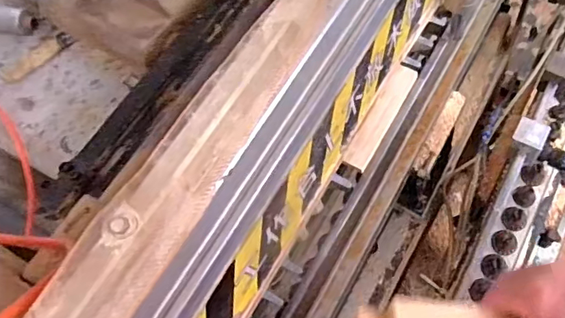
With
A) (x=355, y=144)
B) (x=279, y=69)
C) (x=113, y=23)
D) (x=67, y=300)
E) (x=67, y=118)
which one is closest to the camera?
(x=67, y=300)

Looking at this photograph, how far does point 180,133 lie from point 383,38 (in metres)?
0.198

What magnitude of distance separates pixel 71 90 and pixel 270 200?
53.6 cm

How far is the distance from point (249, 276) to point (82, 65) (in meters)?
0.540

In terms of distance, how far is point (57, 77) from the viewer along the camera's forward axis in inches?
30.84

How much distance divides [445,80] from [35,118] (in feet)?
1.891

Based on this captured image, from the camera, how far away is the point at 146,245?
0.847ft

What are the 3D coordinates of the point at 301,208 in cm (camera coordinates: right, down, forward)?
(1.7, 3.9, 40.0)

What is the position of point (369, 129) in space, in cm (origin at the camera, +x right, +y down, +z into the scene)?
(9.2, -3.0, 49.8)

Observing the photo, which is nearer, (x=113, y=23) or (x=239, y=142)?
(x=239, y=142)

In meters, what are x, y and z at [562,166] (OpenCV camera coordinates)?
(0.292, 0.009, 0.466)

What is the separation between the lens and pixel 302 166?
361 mm

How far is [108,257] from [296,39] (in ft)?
0.487

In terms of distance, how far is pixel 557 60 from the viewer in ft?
1.568

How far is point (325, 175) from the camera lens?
41.4 centimetres

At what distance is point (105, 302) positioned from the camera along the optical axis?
0.252m

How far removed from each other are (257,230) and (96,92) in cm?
50.8

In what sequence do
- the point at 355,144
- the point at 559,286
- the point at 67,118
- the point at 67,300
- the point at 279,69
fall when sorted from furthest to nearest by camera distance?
1. the point at 67,118
2. the point at 355,144
3. the point at 559,286
4. the point at 279,69
5. the point at 67,300

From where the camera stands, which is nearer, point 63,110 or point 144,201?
point 144,201

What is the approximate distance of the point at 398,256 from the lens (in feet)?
2.948

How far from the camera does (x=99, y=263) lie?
0.846 feet

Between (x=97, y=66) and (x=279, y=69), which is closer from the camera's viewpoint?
(x=279, y=69)

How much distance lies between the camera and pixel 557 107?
57.9 cm
